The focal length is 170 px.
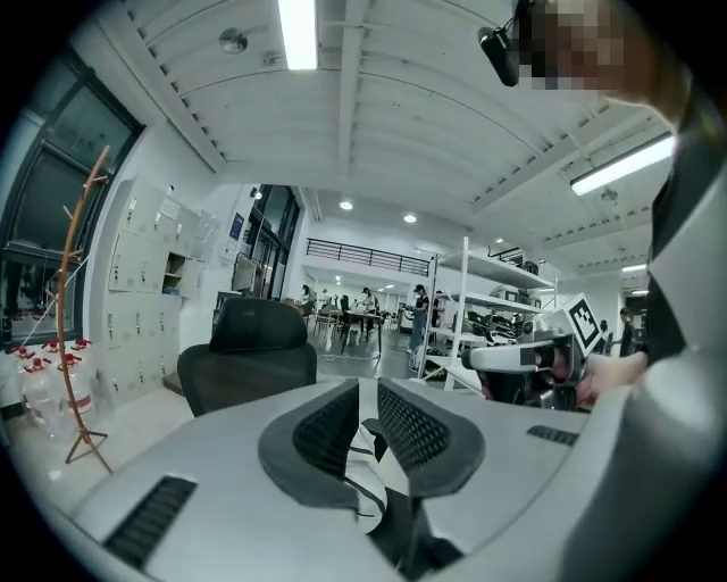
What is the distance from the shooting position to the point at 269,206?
416.5 cm

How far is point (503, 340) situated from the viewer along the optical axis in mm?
1593

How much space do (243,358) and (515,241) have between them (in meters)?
3.824

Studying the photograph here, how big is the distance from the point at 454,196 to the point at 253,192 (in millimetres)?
3650

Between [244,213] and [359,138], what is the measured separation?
101.98 inches

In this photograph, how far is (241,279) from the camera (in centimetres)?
301.7

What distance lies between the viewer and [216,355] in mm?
420

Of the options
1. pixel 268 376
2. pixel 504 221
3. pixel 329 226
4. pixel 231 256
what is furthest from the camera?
pixel 329 226

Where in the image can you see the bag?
[365, 455]

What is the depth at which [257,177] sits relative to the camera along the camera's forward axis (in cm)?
189.5

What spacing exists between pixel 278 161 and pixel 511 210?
3.433m

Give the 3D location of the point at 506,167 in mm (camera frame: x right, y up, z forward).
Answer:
(1596, 1404, 1361)

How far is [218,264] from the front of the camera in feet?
7.656

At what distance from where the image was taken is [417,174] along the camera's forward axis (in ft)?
6.336

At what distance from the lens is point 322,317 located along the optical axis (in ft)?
13.216

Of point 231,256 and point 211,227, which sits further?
point 231,256

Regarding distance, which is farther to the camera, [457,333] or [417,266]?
[417,266]

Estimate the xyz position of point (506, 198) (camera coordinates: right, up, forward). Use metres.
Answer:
(1.732, 1.145, 1.607)
